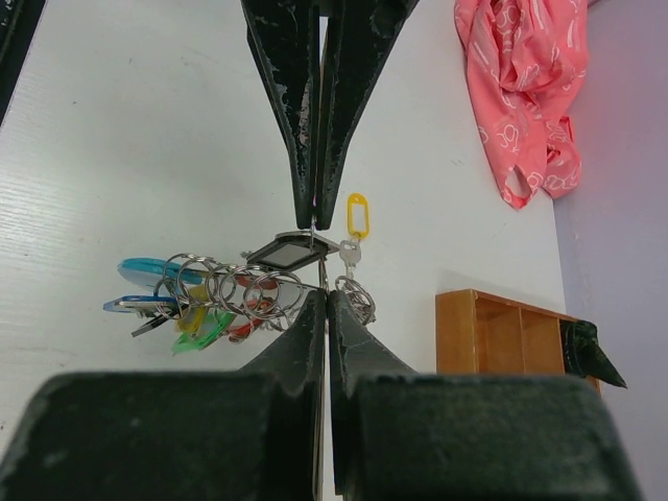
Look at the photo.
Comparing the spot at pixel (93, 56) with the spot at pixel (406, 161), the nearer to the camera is the spot at pixel (93, 56).
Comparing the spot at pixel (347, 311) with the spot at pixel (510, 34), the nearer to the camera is the spot at pixel (347, 311).
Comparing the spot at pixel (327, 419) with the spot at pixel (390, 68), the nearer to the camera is the spot at pixel (327, 419).
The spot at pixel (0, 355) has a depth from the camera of 23.2 cm.
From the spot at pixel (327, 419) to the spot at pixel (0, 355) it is 25.0 cm.
